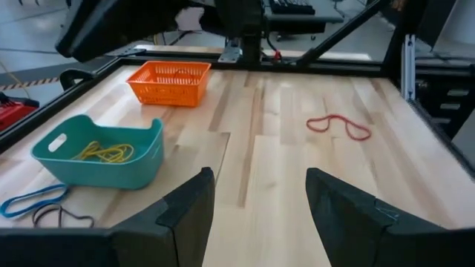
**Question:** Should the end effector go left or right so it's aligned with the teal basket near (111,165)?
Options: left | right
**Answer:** left

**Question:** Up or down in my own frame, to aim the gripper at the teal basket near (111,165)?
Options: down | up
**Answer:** down

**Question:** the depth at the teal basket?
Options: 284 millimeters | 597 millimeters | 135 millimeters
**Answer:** 284 millimeters

